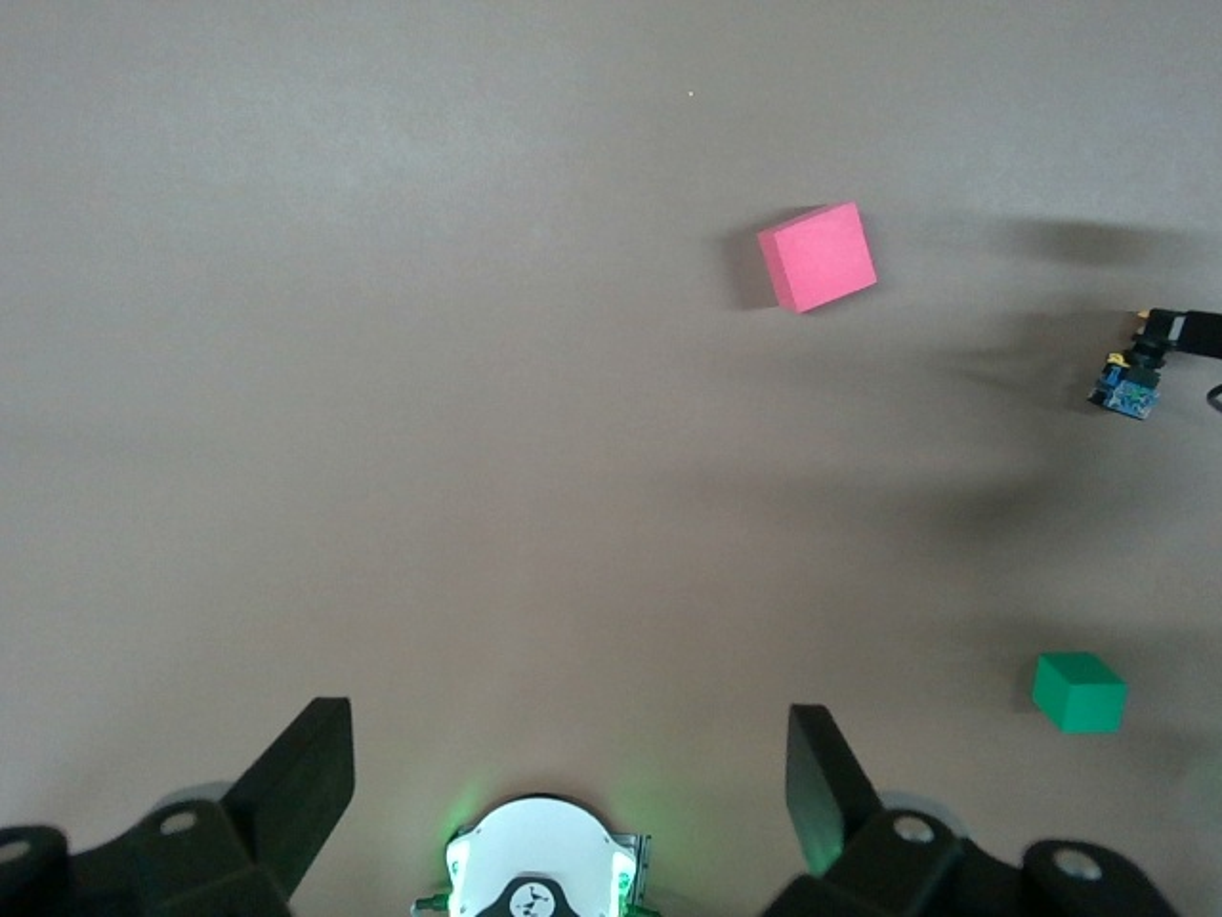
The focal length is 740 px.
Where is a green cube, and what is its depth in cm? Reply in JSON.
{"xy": [1079, 692], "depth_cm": 63.3}
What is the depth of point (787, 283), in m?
0.529
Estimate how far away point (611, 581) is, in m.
0.652
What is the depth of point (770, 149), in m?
0.549
